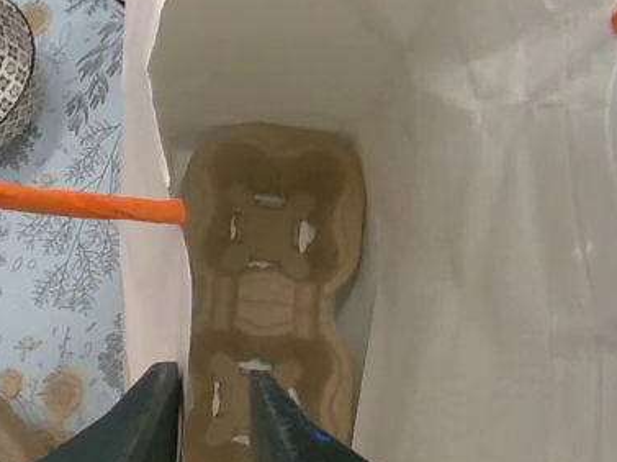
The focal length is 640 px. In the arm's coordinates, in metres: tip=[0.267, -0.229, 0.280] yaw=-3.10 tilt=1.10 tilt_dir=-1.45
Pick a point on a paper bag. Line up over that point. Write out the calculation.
Paper bag: pixel (439, 36)
Spot straight below the gripper: (284, 424)
Gap right in the picture ≈ 0.076 m
Gap up in the picture ≈ 0.149 m
Picture right, in the arm's axes = (cos(yaw), sin(yaw)) = (cos(-3.10), sin(-3.10)) = (-0.999, -0.042)
Picture up, in the arm's axes = (-sin(yaw), cos(yaw)) = (0.042, -0.999)
Move = gap right * picture right + gap up * picture up = 0.076 * (-0.999, -0.042) + 0.149 * (0.042, -0.999) = (-0.070, -0.152) m
Target = tip + move = (0.267, -0.229) + (-0.070, -0.152) = (0.197, -0.381) m
Length of the move = sqrt((-0.070)^2 + (-0.152)^2) = 0.167 m
Lined up to begin with (within 0.02 m)? 0.167 >= 0.02, so no
